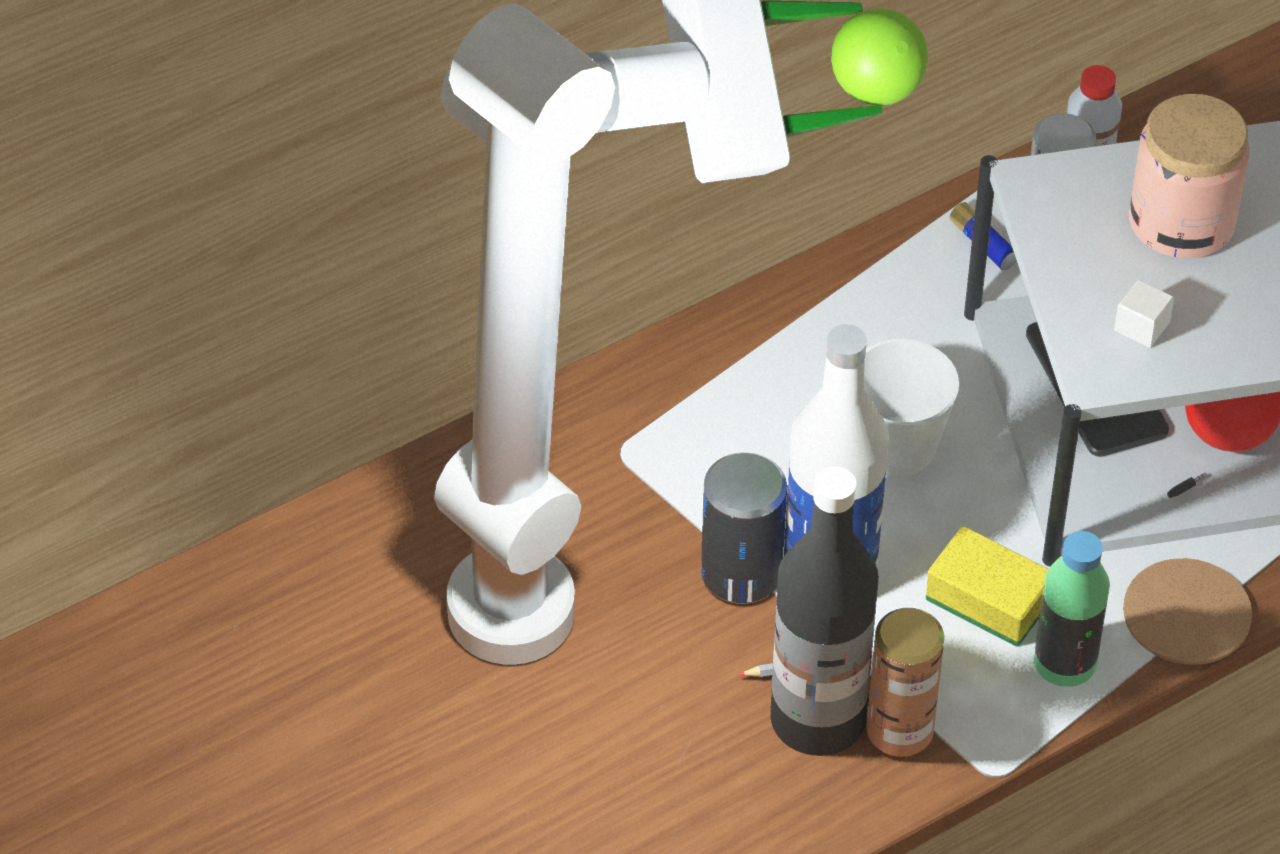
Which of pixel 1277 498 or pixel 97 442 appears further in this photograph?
pixel 97 442

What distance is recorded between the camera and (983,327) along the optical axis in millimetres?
3364

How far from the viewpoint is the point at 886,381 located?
328.8 centimetres

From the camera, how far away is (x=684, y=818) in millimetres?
3075

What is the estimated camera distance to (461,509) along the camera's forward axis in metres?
3.058

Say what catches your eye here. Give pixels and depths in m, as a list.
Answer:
- coaster [1187,611]: 3.193 m
- plug [1184,486]: 3.249 m

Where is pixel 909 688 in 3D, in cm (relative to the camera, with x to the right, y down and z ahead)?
(20.6, 20.0, 303.0)

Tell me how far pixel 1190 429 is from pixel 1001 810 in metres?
0.787

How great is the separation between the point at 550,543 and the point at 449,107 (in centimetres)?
36.3

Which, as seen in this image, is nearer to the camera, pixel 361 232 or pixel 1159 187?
pixel 1159 187

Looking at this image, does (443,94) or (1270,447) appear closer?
(443,94)

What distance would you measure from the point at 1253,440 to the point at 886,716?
1.366ft

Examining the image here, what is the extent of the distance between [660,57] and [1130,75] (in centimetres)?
174.6

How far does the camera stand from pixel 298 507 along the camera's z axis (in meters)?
3.262

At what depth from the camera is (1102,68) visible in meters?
3.428

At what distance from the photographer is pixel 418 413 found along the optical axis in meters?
4.291

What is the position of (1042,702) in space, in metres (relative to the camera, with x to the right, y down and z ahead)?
(0.319, 0.218, 3.141)

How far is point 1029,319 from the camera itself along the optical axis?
11.056ft
